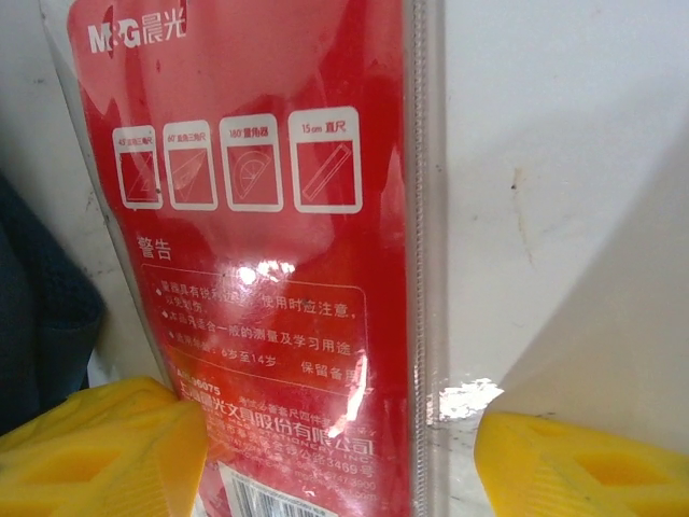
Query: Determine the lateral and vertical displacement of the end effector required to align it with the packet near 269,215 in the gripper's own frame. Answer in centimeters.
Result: Go 1.6 cm left and 4.4 cm up.
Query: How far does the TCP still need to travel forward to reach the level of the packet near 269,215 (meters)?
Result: It's 0.012 m.
